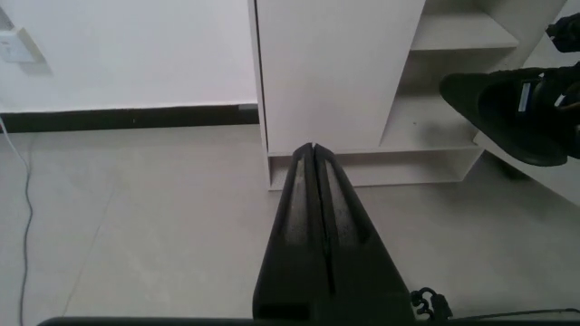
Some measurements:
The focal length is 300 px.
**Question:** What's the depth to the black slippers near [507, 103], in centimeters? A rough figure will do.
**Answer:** ~34 cm

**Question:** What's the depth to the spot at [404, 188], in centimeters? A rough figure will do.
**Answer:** ~72 cm

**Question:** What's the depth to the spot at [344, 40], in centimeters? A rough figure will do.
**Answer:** ~43 cm

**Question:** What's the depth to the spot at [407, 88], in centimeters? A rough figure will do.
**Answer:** ~72 cm

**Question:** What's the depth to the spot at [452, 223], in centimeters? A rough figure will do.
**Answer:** ~66 cm

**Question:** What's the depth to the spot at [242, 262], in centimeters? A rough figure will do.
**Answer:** ~60 cm

